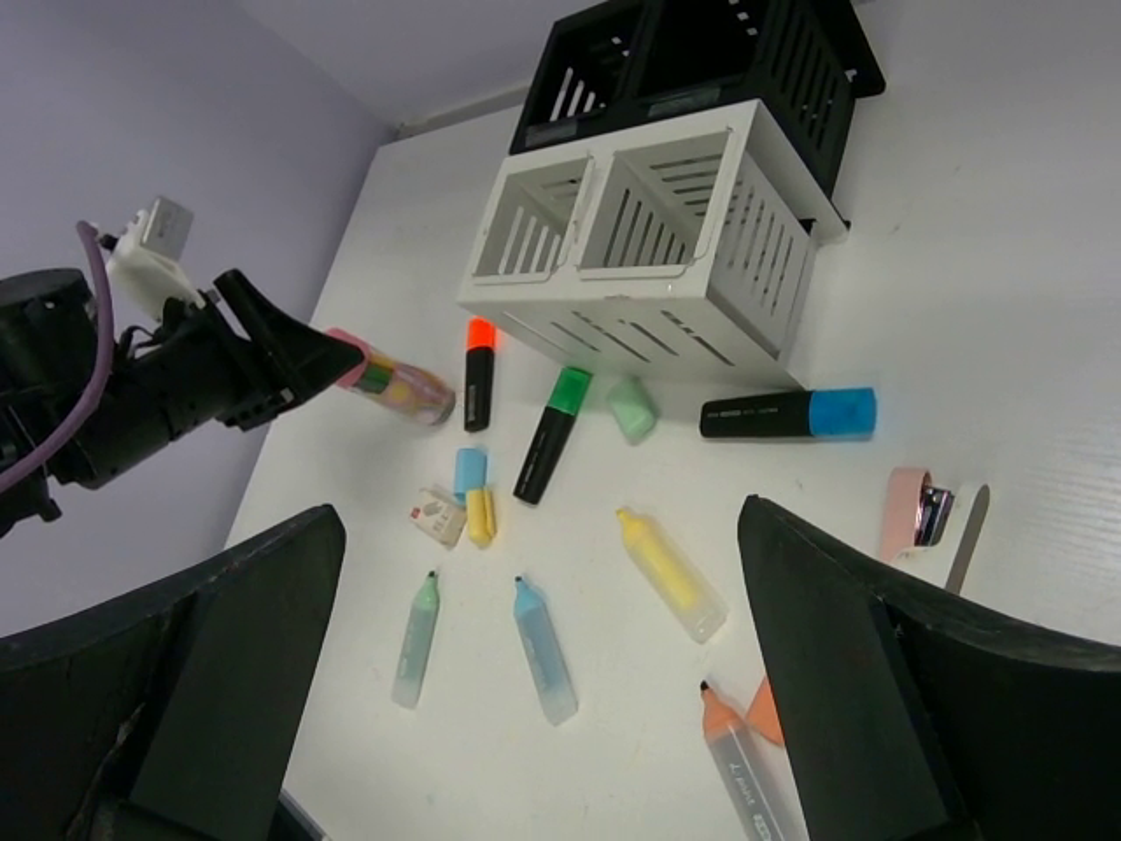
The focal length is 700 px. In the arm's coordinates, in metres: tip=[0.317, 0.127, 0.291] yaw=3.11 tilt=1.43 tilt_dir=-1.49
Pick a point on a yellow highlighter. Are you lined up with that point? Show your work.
Yellow highlighter: at (683, 587)
Spot straight below the gripper: (900, 676)
Error right in the picture: about -0.106 m
Error up in the picture: about 0.061 m
Picture right, in the arm's axes = (cos(yaw), sin(yaw)) = (cos(3.11), sin(3.11)) = (-1.000, 0.032)
Picture up, in the arm's axes = (-sin(yaw), cos(yaw)) = (-0.032, -1.000)
Move = error right * picture right + error up * picture up = -0.106 * (-1.000, 0.032) + 0.061 * (-0.032, -1.000) = (0.104, -0.064) m
Target = tip + move = (0.317, 0.127) + (0.104, -0.064) = (0.421, 0.063) m
Distance to move = sqrt(0.104^2 + (-0.064)^2) = 0.122 m
Lined up (within 0.02 m)? 0.122 >= 0.02, so no
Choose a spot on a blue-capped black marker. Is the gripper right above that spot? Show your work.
Blue-capped black marker: at (843, 412)
Spot straight below the gripper: (900, 676)
Error right in the picture: about 0.007 m, after correcting for the viewing angle (in raw pixels, the point is left of the landing spot)
Error up in the picture: about 0.134 m
Picture right, in the arm's axes = (cos(yaw), sin(yaw)) = (cos(3.11), sin(3.11)) = (-1.000, 0.032)
Picture up, in the arm's axes = (-sin(yaw), cos(yaw)) = (-0.032, -1.000)
Move = error right * picture right + error up * picture up = 0.007 * (-1.000, 0.032) + 0.134 * (-0.032, -1.000) = (-0.011, -0.134) m
Target = tip + move = (0.317, 0.127) + (-0.011, -0.134) = (0.306, -0.007) m
Distance to move = sqrt((-0.011)^2 + (-0.134)^2) = 0.134 m
Lined up (within 0.02 m)? 0.134 >= 0.02, so no
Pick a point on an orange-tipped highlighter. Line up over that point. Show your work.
Orange-tipped highlighter: at (726, 731)
Spot straight below the gripper: (900, 676)
Error right in the picture: about -0.090 m
Error up in the picture: about -0.019 m
Picture right, in the arm's axes = (cos(yaw), sin(yaw)) = (cos(3.11), sin(3.11)) = (-1.000, 0.032)
Picture up, in the arm's axes = (-sin(yaw), cos(yaw)) = (-0.032, -1.000)
Move = error right * picture right + error up * picture up = -0.090 * (-1.000, 0.032) + (-0.019) * (-0.032, -1.000) = (0.091, 0.016) m
Target = tip + move = (0.317, 0.127) + (0.091, 0.016) = (0.408, 0.143) m
Distance to move = sqrt(0.091^2 + 0.016^2) = 0.092 m
Lined up before the move (within 0.02 m)? 0.092 >= 0.02, so no
